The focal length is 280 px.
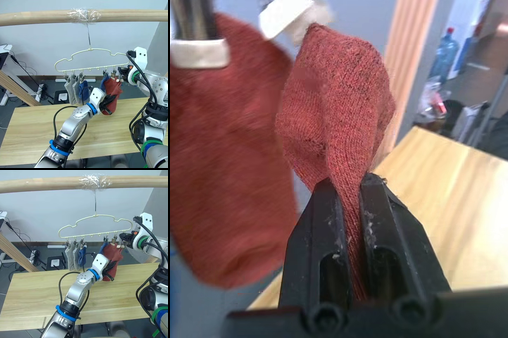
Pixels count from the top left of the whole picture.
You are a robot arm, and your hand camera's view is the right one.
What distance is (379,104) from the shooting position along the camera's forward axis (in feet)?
0.31

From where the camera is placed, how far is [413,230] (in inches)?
2.75

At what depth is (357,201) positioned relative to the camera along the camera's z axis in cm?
8.0

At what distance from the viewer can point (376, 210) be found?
0.07 metres

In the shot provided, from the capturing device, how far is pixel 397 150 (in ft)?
1.30

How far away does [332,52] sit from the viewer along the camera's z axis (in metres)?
0.09

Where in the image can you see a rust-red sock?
(207, 156)

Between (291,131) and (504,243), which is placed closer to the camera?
(291,131)

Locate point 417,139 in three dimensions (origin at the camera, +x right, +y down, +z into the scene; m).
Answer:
(0.120, -0.045, 0.433)

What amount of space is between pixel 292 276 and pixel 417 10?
0.33m

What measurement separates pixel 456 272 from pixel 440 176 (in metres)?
0.14

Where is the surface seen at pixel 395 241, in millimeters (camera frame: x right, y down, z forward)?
(13, 16, 64)

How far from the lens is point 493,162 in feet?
1.36

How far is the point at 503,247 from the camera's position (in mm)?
285

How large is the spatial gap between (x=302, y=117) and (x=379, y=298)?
0.06 m

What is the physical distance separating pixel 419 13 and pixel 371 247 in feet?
1.05

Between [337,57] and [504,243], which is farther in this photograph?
[504,243]

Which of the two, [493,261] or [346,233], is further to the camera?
[493,261]
